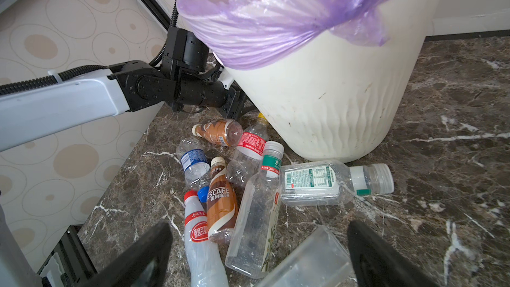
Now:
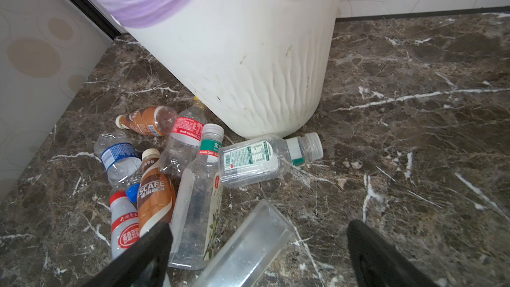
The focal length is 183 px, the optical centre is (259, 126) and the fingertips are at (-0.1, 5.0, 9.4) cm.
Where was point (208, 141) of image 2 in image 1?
[270, 158]
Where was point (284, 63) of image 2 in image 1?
[361, 98]
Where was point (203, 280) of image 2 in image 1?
out of view
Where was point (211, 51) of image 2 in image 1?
[295, 89]
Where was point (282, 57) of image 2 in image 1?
[360, 92]
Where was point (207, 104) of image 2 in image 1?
[274, 125]
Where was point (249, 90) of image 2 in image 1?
[321, 120]
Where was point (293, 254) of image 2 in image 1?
out of view
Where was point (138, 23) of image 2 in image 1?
[241, 67]
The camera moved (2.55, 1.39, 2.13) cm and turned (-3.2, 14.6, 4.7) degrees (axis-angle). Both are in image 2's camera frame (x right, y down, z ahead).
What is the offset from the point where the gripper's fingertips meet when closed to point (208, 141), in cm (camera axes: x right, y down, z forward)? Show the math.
In image 1: (270, 158)
Lens distortion: small
Without the rotation = (270, 158) rotated by (3.2, -14.6, -4.7) degrees = (225, 149)
Parallax in x = 225 − 208 = 17 px
Pixels from centre = 225 − 259 = -34 px
Depth = (focal length × move right − pixels from centre × move ahead) / parallax = (183 × 2.55 − (-34) × 2.13) / 17 = (466.65 − (-72.42)) / 17 = 539.07 / 17 = 31.7 cm
Right of the camera ≈ -8.7 cm
Down from the camera ≈ 2.5 cm
From the fingertips = (right, down, depth) − fingertips = (-8.7, 2.5, 31.7) − (-0.1, 5.0, 9.4) = (-8.6, -2.5, 22.3) cm
Would closing now pinch that exact spot? no
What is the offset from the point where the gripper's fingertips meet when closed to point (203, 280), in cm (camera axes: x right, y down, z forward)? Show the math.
In image 1: out of view, so can't triangulate
Depth ≈ 24.4 cm
Right of the camera ≈ -7.5 cm
Down from the camera ≈ 19.3 cm
From the fingertips = (right, down, depth) − fingertips = (-7.5, 19.3, 24.4) − (-0.1, 5.0, 9.4) = (-7.4, 14.3, 15.0) cm
Would closing now pinch that exact spot? no
